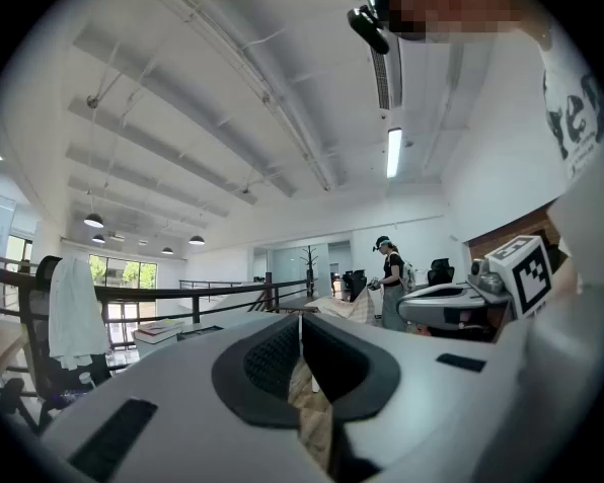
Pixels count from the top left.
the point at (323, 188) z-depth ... 163.9 in
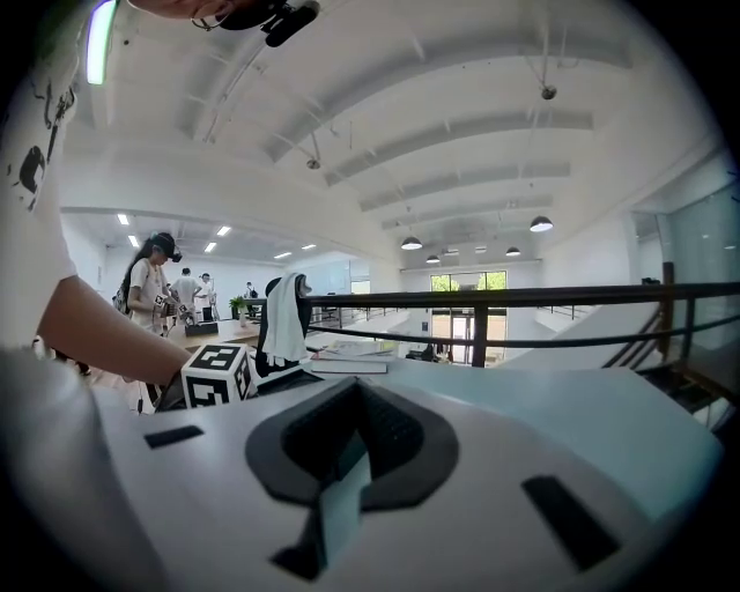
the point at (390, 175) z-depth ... 144.0 in
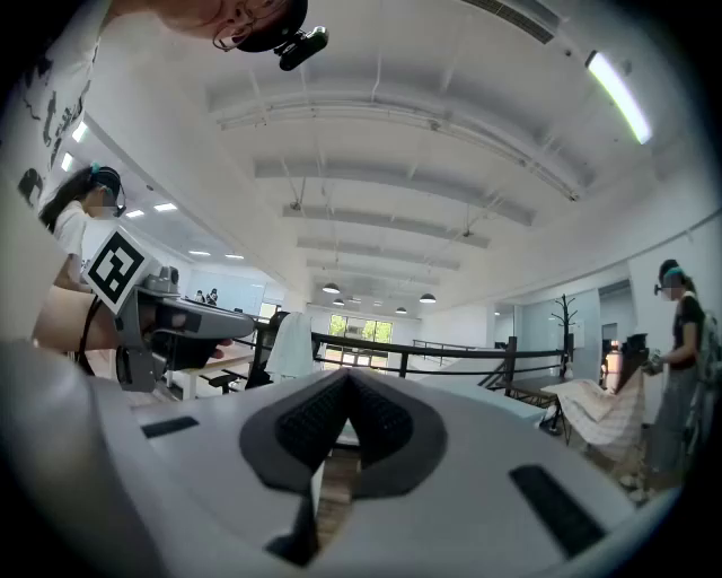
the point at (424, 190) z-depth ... 106.8 in
